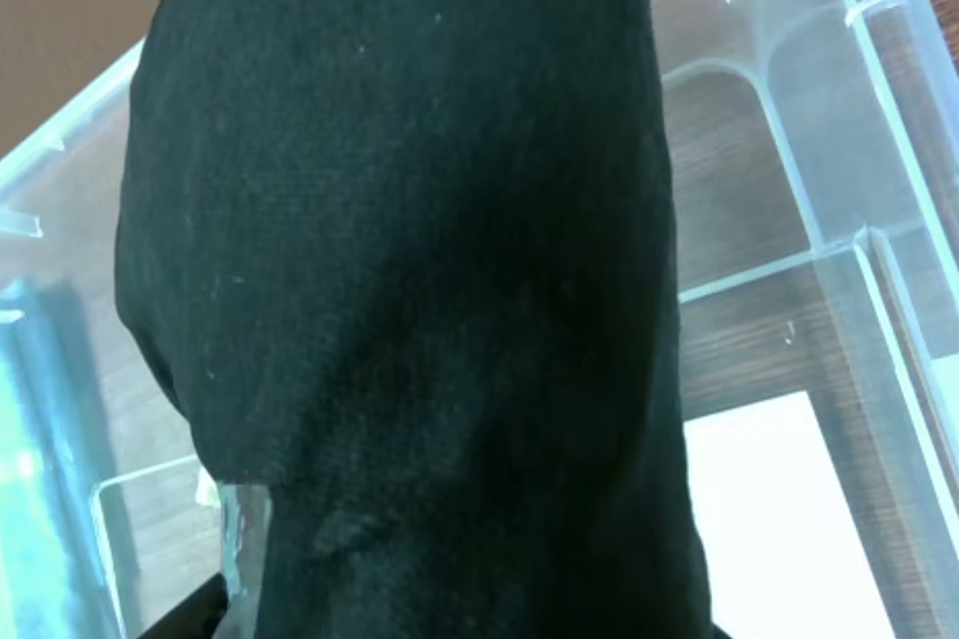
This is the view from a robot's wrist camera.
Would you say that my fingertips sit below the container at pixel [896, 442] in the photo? Yes
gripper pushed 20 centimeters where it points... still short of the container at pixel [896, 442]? No
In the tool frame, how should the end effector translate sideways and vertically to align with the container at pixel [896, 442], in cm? 14 centimeters right; 4 centimeters down
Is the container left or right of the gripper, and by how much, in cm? 14 centimeters right
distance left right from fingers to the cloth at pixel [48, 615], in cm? 22 centimeters left
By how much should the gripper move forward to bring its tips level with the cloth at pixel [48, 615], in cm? About 19 centimeters
